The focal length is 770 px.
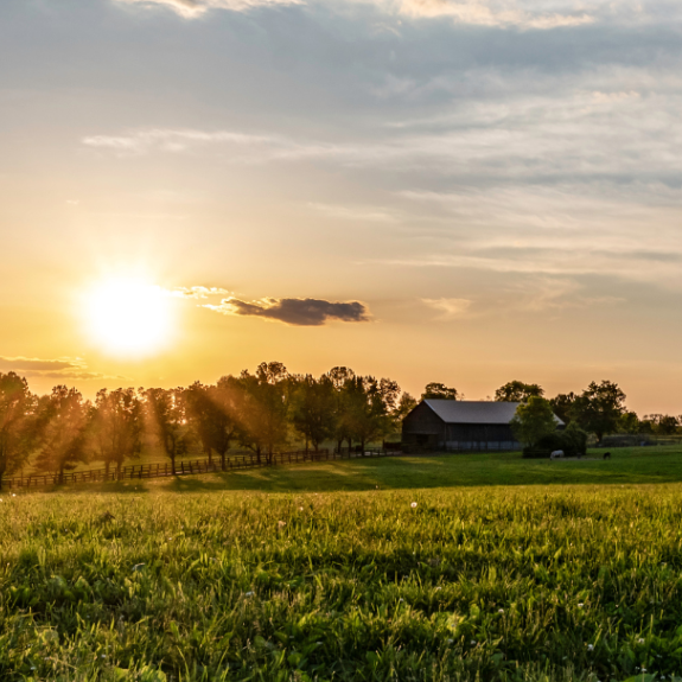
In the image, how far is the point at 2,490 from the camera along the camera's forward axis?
2993 inches

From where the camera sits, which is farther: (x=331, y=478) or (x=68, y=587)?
(x=331, y=478)

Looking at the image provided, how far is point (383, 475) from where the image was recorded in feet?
219

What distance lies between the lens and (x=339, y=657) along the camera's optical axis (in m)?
5.31

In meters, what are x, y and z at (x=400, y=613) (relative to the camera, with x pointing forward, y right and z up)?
(5.79, 0.46, -2.09)

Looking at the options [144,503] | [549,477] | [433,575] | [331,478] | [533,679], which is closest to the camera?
[533,679]

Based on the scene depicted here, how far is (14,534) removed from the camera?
27.4 feet

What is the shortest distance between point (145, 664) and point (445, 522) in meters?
5.35

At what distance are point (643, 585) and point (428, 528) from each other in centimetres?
268

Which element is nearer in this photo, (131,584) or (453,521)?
(131,584)

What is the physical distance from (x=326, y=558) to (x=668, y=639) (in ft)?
10.4

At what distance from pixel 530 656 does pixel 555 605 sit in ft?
2.51

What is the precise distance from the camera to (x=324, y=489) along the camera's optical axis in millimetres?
52630

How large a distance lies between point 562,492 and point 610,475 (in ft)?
145

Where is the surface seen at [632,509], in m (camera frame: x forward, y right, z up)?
(11.33, 4.36, -2.54)

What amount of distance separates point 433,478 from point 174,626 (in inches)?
2165

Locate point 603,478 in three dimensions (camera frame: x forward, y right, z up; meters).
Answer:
(52.61, 18.14, -9.64)

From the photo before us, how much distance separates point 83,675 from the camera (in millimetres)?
4492

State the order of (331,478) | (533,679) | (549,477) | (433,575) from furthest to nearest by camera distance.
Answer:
(331,478)
(549,477)
(433,575)
(533,679)

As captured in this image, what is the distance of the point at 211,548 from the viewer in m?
7.77

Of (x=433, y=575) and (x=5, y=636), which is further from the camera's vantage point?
(x=433, y=575)

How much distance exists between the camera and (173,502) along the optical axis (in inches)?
510

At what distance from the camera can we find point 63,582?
641 cm
